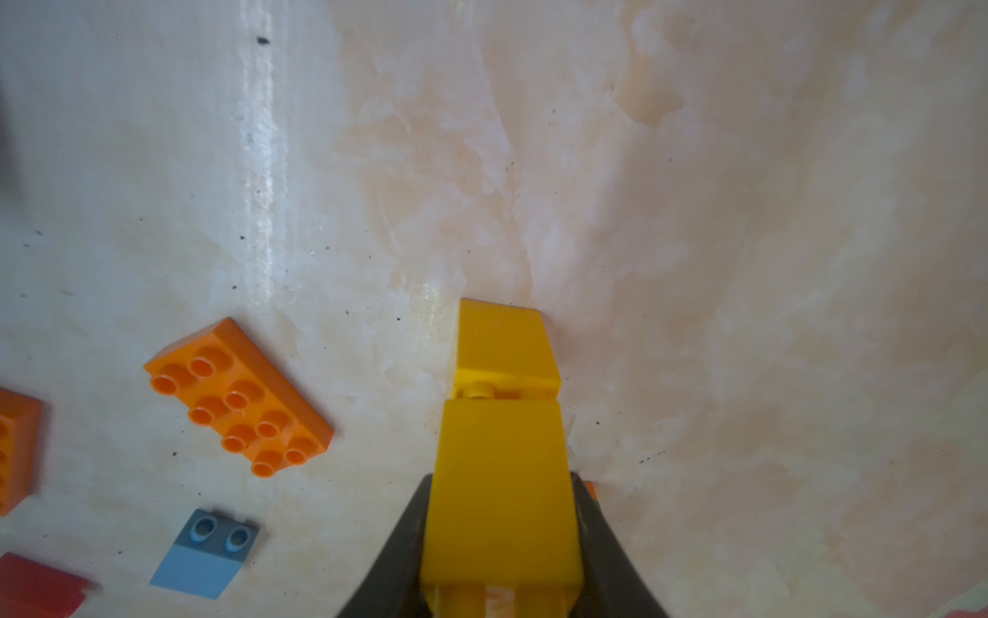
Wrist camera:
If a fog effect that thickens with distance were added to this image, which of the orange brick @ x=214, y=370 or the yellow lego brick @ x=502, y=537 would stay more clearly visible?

The yellow lego brick.

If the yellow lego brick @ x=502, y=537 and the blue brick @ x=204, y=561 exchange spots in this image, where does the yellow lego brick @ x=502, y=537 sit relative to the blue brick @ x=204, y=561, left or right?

Left.

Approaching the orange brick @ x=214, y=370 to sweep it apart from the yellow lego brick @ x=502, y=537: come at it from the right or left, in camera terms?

Right.

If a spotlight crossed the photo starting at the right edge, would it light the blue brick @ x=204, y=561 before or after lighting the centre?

After.

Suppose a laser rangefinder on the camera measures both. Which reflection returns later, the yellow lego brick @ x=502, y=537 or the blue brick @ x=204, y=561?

The blue brick.

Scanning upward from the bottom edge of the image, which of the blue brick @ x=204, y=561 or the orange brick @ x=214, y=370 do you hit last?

The orange brick.

